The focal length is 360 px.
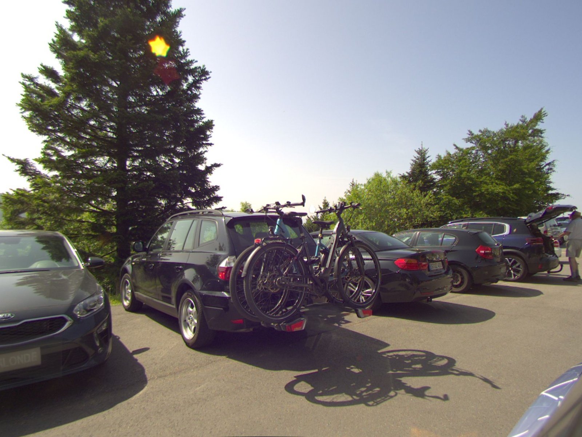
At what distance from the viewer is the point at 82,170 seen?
959cm

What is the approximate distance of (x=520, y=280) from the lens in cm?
988

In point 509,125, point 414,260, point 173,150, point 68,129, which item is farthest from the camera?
point 509,125

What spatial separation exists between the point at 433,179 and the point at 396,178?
546 centimetres

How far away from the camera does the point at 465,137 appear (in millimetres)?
30292

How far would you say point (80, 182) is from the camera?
8612mm

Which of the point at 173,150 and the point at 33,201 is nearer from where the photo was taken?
the point at 33,201

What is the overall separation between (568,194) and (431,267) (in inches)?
1554

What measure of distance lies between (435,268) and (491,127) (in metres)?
28.8

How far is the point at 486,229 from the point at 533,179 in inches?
1222

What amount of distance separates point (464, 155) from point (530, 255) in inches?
875

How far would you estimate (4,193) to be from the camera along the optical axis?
9480mm

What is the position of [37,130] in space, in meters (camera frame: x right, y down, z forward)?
(-8.00, -2.67, 10.78)

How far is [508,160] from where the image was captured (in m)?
28.4

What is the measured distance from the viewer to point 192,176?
1151 cm

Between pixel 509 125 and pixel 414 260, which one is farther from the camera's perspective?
pixel 509 125

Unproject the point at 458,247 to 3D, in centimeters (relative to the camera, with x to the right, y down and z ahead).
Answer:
(366, 61, 828)

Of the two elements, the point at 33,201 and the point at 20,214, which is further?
the point at 20,214

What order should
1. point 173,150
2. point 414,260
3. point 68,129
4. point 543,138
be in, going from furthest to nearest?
point 543,138, point 173,150, point 68,129, point 414,260

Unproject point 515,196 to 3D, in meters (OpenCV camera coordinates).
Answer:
(18.80, -1.77, 31.99)

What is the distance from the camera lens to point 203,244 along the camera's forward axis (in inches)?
173

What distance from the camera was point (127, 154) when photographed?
37.9 ft

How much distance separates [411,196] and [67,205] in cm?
2373
